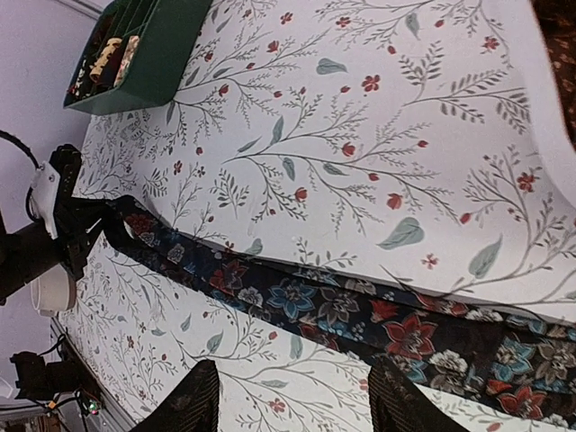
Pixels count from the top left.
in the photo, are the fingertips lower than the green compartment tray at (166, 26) Yes.
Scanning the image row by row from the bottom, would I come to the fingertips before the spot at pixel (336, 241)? Yes.
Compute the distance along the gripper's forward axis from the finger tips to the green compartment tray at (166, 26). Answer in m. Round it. Around 0.33 m forward.
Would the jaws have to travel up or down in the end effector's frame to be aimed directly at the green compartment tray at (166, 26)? It's up in the gripper's frame.
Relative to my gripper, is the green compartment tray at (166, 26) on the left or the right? Left, judging by the image.
